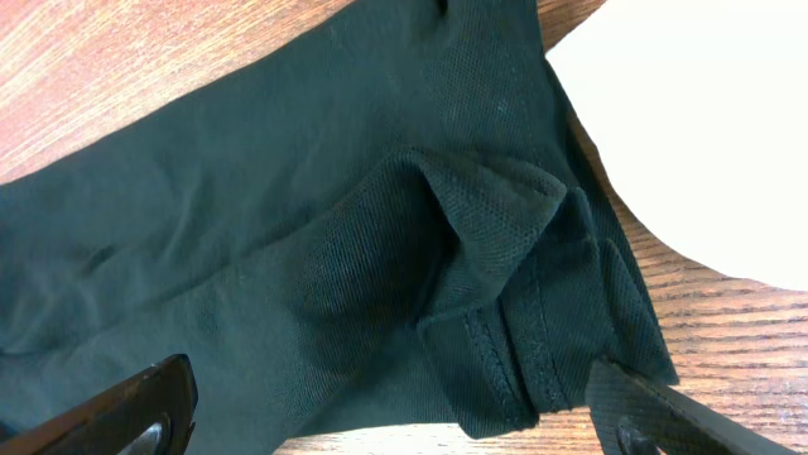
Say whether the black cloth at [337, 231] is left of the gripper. yep
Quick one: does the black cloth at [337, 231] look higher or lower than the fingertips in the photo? higher
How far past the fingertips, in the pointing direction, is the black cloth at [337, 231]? 40 mm
